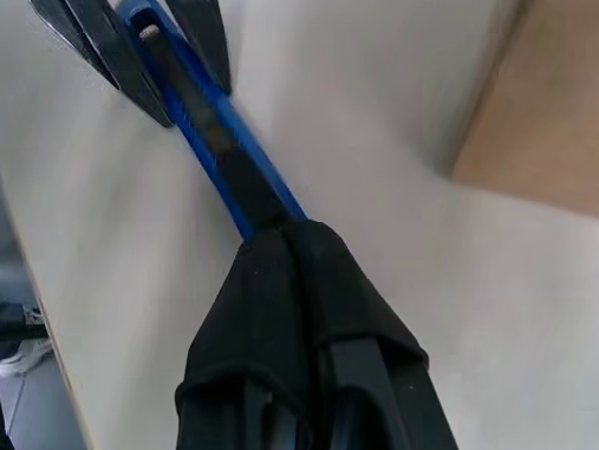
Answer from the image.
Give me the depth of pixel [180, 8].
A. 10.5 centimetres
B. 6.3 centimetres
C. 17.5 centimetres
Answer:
A.
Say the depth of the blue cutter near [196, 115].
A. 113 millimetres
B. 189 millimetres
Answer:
A.
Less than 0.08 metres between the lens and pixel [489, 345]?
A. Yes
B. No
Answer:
B.
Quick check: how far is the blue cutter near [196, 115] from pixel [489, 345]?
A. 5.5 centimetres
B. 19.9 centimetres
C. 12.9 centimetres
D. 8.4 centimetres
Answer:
D.
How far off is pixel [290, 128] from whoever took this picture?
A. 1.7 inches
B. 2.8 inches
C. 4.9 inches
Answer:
C.
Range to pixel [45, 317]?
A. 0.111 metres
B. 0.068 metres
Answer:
A.
